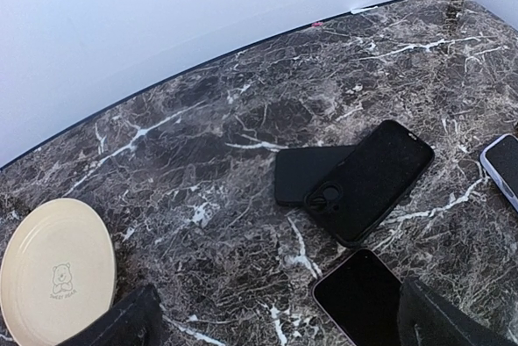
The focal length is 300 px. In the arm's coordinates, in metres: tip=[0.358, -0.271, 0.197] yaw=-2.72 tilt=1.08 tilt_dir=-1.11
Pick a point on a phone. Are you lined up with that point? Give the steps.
Phone: pixel (357, 293)
Going straight down, the gripper lands at: (295, 328)
Offset right in the image ≈ 0.057 m
Offset up in the image ≈ 0.028 m
Image right, in the arm's axes = (cos(yaw), sin(yaw)) = (cos(-2.72), sin(-2.72)) = (-0.912, -0.409)
Image up, in the arm's axes = (-sin(yaw), cos(yaw)) = (0.409, -0.912)
Move = offset right × image right + offset up × image up = 0.057 × (-0.912, -0.409) + 0.028 × (0.409, -0.912) = (-0.041, -0.049) m
Target = tip + move = (0.358, -0.271) + (-0.041, -0.049) = (0.317, -0.320) m
Length of the move = √((-0.041)² + (-0.049)²) = 0.064 m
Lined up (within 0.02 m)? 0.064 ≥ 0.02, so no
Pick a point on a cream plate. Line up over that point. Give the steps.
Cream plate: pixel (57, 271)
Going straight down, the gripper lands at: (295, 328)
Offset right in the image ≈ -0.282 m
Offset up in the image ≈ 0.034 m
Image right, in the arm's axes = (cos(yaw), sin(yaw)) = (cos(-2.72), sin(-2.72)) = (-0.912, -0.409)
Image up, in the arm's axes = (-sin(yaw), cos(yaw)) = (0.409, -0.912)
Move = offset right × image right + offset up × image up = -0.282 × (-0.912, -0.409) + 0.034 × (0.409, -0.912) = (0.271, 0.084) m
Target = tip + move = (0.358, -0.271) + (0.271, 0.084) = (0.629, -0.187) m
Length of the move = √(0.271² + 0.084²) = 0.284 m
Already lined up (within 0.02 m)? 0.284 ≥ 0.02, so no
